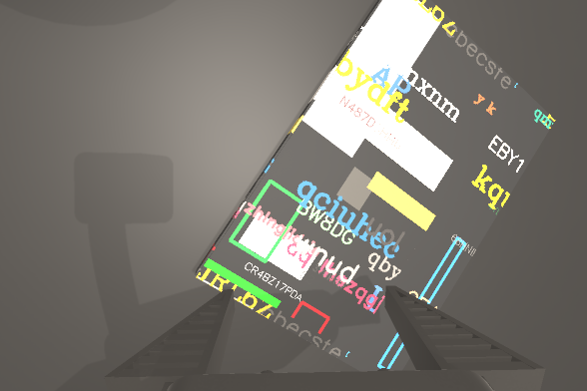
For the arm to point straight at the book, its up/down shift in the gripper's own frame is 2 inches up.
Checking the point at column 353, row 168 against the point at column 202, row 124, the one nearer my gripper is the point at column 353, row 168.
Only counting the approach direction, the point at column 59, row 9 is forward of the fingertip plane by 1 inch.
